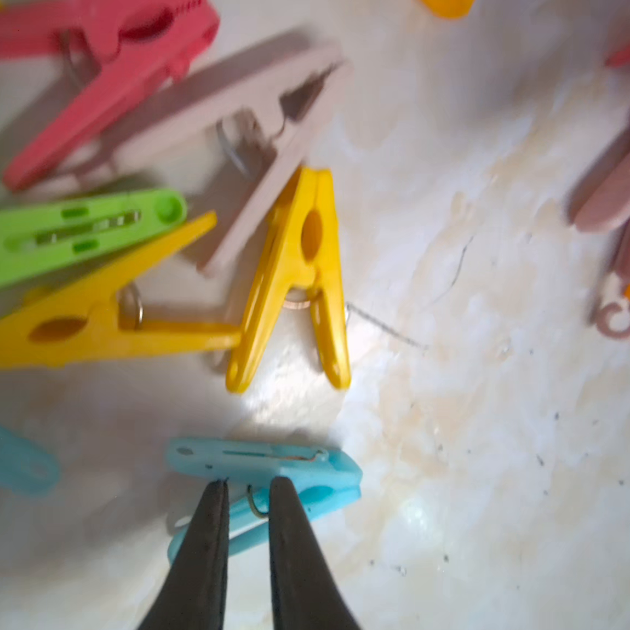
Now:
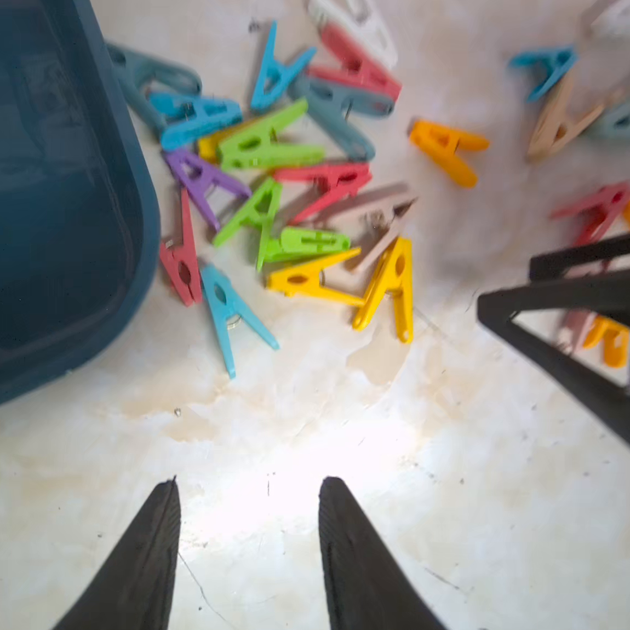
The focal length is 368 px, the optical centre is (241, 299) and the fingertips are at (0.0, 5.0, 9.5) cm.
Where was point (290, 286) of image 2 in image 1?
[40, 347]
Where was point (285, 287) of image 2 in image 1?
[28, 354]
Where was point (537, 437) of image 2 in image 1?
[559, 458]
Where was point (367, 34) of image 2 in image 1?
out of view
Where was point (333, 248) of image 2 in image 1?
[132, 234]
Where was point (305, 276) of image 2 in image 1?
[78, 317]
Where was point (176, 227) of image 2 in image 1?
out of view
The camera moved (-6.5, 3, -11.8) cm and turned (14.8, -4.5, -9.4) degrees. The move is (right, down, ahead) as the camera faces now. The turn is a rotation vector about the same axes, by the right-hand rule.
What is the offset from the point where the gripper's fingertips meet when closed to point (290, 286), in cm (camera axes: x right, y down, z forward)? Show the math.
Match in image 1: (40, 347)
Lens distortion: small
With the camera's turn undone = (40, 347) rotated by (-14.8, 4.5, 9.4) degrees = (53, 412)
Shift in x = 53 − 290 = -237 px
Pixels from centre = 53 − 241 = -188 px
Depth = (focal length × move right − pixels from centre × move ahead) ÷ shift = (368 × (-6.5) − (-188) × (-11.8)) ÷ (-237) = (-2392 − 2218.4) ÷ (-237) = -4610.4 ÷ (-237) = 19.5 cm
Right of the camera = (x − centre x) × depth ÷ focal length = (290 − 241) × 19.5 ÷ 368 = 2.6 cm
Down from the camera = (y − centre y) × depth ÷ focal length = (286 − 299) × 19.5 ÷ 368 = -0.7 cm
From the fingertips = (right, down, depth) − fingertips = (2.6, -0.7, 19.5) − (0.0, 5.0, 9.5) = (2.6, -5.7, 10.0) cm
Between the fingers? no
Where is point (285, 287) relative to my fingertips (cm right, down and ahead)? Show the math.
Match in image 1: (28, 354)
Lens distortion: small
With the camera's turn undone = (28, 354) rotated by (-14.8, 4.5, 9.4) degrees = (39, 417)
Shift in x = 39 − 285 = -246 px
Pixels from centre = 39 − 241 = -202 px
Depth = (focal length × move right − pixels from centre × move ahead) ÷ shift = (368 × (-6.5) − (-202) × (-11.8)) ÷ (-246) = (-2392 − 2383.6) ÷ (-246) = -4775.6 ÷ (-246) = 19.4 cm
Right of the camera = (x − centre x) × depth ÷ focal length = (285 − 241) × 19.4 ÷ 368 = 2.3 cm
Down from the camera = (y − centre y) × depth ÷ focal length = (287 − 299) × 19.4 ÷ 368 = -0.6 cm
From the fingertips = (right, down, depth) − fingertips = (2.3, -0.6, 19.4) − (0.0, 5.0, 9.5) = (2.3, -5.6, 9.9) cm
Between the fingers? no
